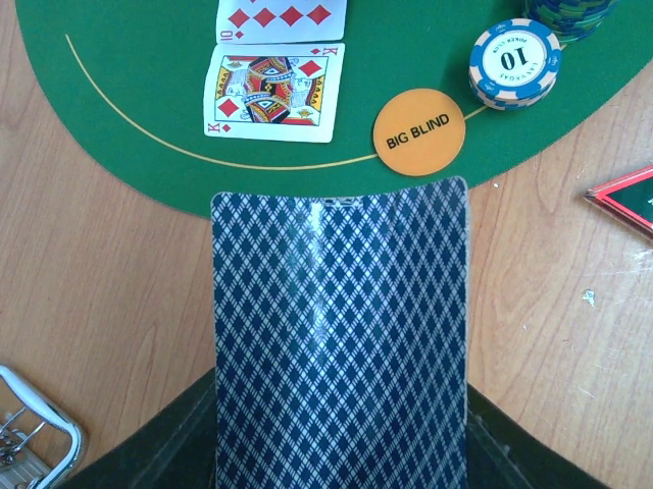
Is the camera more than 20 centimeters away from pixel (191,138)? yep
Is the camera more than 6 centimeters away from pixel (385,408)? yep
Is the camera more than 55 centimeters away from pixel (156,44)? nope
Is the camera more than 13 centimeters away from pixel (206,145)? yep
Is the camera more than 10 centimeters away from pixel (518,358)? yep
